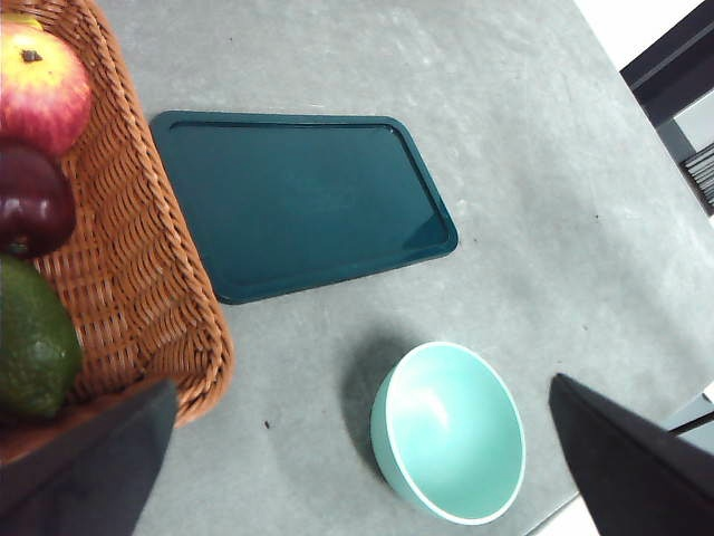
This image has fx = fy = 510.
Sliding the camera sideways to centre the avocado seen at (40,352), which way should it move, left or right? left
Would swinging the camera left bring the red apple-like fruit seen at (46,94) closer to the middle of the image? yes
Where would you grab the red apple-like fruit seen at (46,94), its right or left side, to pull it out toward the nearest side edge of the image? left
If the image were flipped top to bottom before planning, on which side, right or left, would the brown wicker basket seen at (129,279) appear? left
